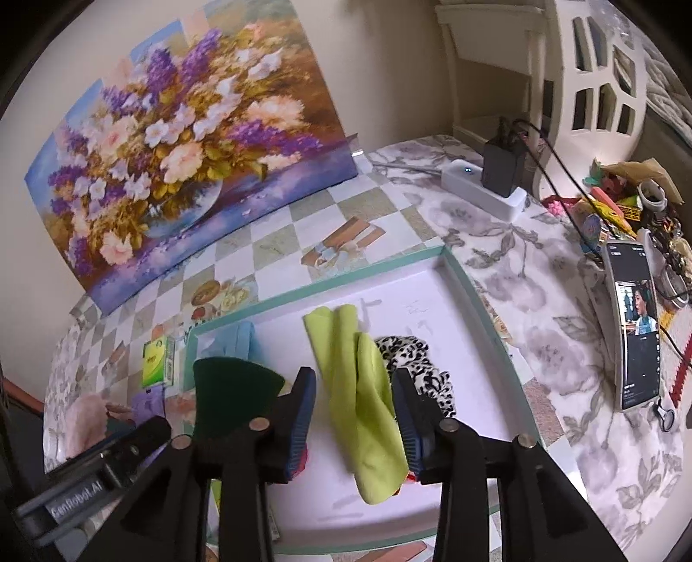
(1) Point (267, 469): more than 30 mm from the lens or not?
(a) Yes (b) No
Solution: (a)
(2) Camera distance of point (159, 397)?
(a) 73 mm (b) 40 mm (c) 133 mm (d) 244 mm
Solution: (d)
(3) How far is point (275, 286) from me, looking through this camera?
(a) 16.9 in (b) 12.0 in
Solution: (b)
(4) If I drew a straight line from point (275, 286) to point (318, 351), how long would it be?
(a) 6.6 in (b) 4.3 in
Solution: (b)
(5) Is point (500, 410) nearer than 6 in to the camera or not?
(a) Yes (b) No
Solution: (b)
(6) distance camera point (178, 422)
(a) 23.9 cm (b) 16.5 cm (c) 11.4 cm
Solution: (a)
